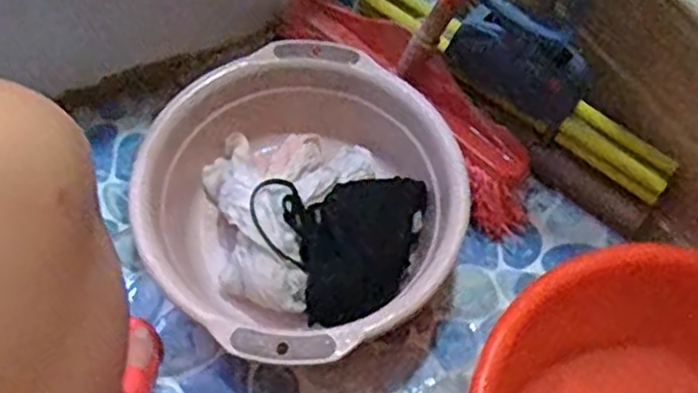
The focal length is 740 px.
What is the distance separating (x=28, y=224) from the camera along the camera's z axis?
0.944ft

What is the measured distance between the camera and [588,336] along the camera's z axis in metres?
0.747

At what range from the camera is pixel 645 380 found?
2.411 ft

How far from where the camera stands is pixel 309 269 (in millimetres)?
699

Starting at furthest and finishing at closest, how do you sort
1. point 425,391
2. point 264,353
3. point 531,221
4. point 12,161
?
point 531,221
point 425,391
point 264,353
point 12,161

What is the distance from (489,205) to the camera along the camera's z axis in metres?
0.738

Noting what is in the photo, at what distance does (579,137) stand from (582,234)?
4.10 inches

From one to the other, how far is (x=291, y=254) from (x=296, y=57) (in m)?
0.204

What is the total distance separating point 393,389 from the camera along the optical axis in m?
0.707

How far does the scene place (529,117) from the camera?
0.763m

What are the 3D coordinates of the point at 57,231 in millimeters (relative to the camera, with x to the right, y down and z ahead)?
(-117, 14, 295)

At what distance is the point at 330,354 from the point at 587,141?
0.356 m

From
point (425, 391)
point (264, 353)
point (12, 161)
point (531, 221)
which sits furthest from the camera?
point (531, 221)

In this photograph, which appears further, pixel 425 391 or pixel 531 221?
pixel 531 221

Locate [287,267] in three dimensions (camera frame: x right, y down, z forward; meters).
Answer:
(-0.057, 0.066, 0.688)

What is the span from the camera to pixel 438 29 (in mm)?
681

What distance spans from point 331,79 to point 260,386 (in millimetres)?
316

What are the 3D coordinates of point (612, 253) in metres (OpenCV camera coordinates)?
(0.232, 0.051, 0.650)

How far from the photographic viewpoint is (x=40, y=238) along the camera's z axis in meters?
0.291

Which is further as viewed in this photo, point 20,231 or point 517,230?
point 517,230

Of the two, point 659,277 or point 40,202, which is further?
point 659,277

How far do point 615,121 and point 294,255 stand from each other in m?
0.349

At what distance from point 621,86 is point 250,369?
17.89 inches
